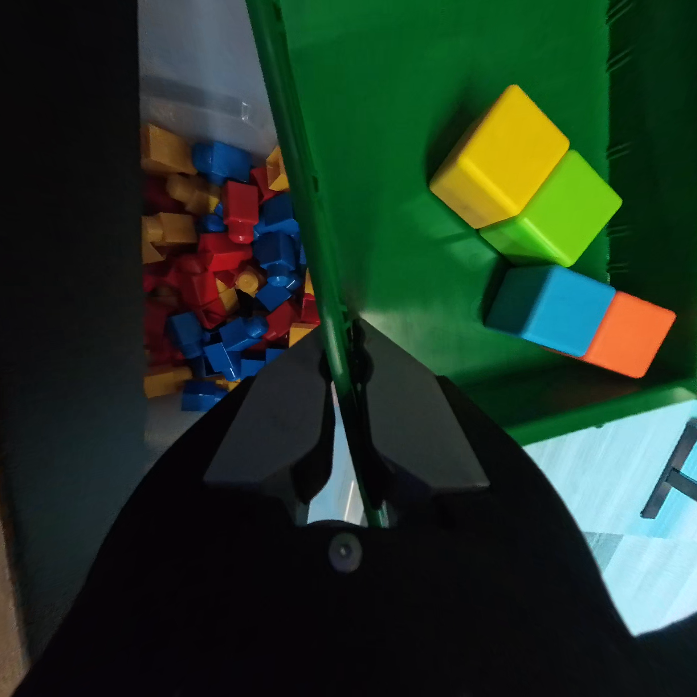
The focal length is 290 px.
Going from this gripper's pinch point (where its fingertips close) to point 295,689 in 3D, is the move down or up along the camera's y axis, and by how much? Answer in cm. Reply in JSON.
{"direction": "down", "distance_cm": 5.8}

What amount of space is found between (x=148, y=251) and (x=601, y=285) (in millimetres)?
427

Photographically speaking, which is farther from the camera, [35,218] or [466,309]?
[466,309]

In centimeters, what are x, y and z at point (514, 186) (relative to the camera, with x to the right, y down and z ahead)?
(7.9, -7.7, 13.9)

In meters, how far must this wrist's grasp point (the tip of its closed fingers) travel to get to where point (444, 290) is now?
0.073

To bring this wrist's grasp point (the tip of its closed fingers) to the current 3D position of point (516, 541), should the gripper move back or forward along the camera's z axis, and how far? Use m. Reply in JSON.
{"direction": "back", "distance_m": 0.098}

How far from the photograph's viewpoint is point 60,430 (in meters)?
0.082

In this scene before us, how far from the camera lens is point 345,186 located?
0.163 m

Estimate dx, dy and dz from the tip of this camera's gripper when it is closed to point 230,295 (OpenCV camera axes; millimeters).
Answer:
(-168, -61, 264)

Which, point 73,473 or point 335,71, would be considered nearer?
point 73,473

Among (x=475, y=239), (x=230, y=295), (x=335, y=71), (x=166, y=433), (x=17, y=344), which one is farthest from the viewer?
(x=230, y=295)

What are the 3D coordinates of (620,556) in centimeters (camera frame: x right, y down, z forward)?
(160.2, 122.4, 172.2)

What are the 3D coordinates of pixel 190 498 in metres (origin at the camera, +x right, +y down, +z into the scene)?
(-0.033, 0.032, 0.062)

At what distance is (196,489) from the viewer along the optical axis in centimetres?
6.3

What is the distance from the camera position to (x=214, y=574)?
4.7 cm

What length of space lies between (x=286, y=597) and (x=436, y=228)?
0.182m

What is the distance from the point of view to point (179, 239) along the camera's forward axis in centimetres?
34.5

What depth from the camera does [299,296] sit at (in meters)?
0.408

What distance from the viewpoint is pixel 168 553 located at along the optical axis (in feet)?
0.174

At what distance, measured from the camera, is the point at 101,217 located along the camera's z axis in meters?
0.085

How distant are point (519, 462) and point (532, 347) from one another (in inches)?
6.38

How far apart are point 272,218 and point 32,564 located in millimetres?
328

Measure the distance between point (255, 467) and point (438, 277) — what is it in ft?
0.513

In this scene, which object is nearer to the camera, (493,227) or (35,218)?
(35,218)

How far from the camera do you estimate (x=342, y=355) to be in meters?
0.099

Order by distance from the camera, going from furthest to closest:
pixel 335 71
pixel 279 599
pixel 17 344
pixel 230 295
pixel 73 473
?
pixel 230 295
pixel 335 71
pixel 73 473
pixel 17 344
pixel 279 599

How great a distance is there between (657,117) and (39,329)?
0.930 ft
